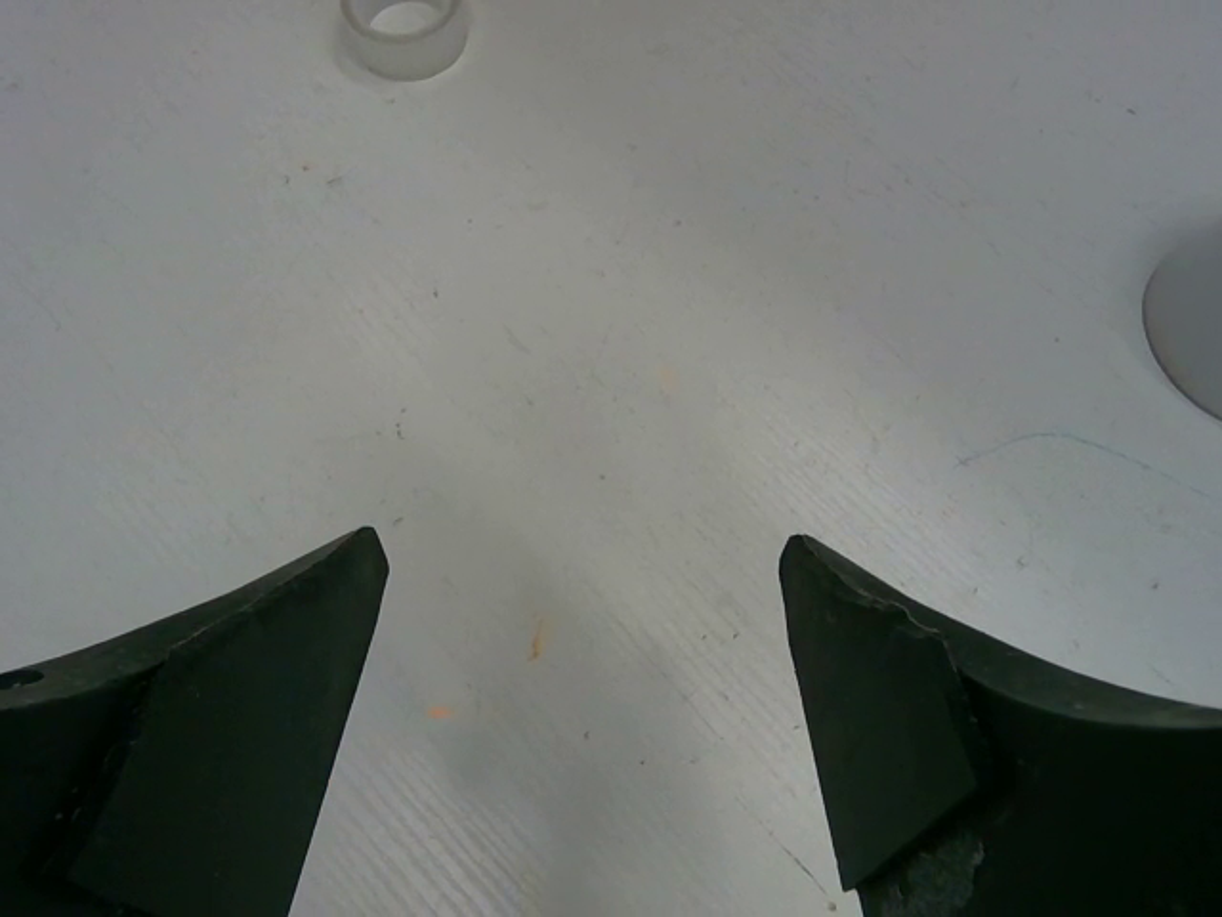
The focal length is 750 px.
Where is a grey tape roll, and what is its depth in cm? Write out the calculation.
Position in the image: (396, 56)
Edges: (352, 40), (466, 40)
Size in the image = 466 − 352 = 114 px
Real size ≈ 4.7 cm
Distance = focal length × real size ÷ size in the image = 750 × 4.7 ÷ 114 = 30.9 cm
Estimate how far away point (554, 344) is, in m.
0.281
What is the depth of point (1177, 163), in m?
0.318
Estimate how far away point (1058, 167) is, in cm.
31.5
